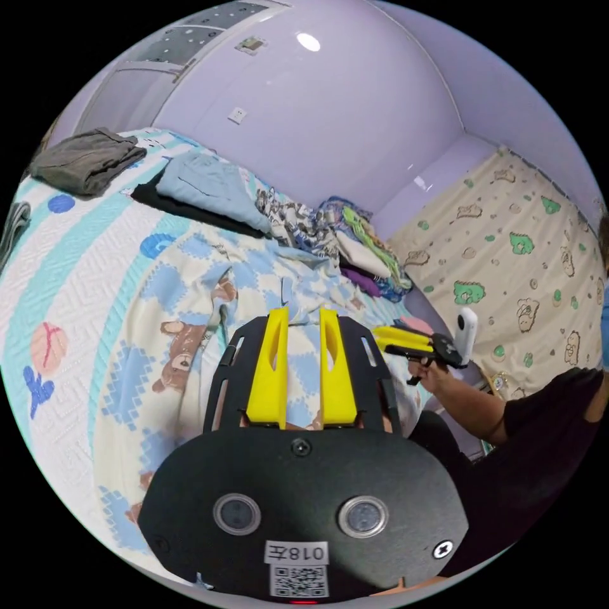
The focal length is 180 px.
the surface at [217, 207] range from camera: 390 mm
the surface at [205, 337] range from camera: 224 mm
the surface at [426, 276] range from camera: 1342 mm
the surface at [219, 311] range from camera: 236 mm
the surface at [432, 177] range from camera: 1426 mm
